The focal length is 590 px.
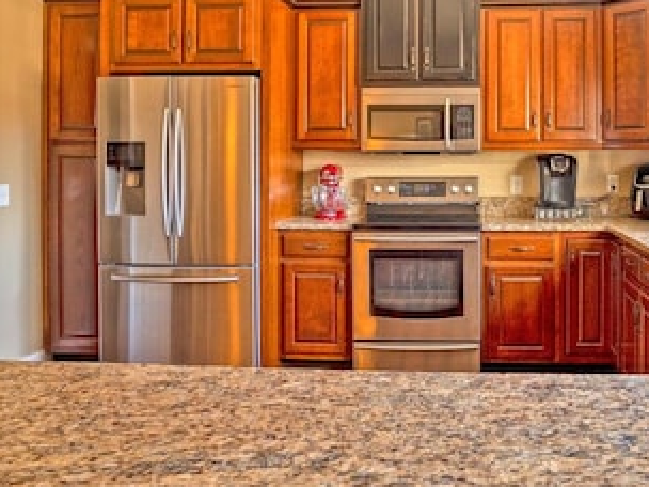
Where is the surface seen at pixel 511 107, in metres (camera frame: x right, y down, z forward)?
(1.13, -0.82, 3.39)

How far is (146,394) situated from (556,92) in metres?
3.01

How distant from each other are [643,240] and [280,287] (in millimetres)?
1980

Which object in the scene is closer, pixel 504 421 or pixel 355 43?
pixel 504 421

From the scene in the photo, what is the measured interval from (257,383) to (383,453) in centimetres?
36

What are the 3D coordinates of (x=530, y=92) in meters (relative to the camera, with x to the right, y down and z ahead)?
(1.24, -0.90, 3.35)

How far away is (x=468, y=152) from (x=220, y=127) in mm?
1461

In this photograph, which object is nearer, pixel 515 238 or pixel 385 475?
pixel 385 475

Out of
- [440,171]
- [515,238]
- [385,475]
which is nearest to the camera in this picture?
[385,475]

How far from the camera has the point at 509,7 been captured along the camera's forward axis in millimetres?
3302

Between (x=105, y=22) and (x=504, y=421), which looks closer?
(x=504, y=421)

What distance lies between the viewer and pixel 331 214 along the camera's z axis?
3691 mm

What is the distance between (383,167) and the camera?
12.9 feet

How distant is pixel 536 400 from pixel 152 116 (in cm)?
284

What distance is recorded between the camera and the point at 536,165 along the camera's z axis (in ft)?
12.1

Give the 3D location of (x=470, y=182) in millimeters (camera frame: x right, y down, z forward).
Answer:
(953, -393, 3735)

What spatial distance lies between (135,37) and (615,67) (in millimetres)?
2733

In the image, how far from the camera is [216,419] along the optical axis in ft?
3.12

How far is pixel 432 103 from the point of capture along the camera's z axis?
343 centimetres

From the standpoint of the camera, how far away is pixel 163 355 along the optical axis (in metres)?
3.53

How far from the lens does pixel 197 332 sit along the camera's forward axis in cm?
346

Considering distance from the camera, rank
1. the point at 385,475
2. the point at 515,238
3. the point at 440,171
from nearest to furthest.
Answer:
the point at 385,475
the point at 515,238
the point at 440,171

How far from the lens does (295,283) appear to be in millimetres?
3538
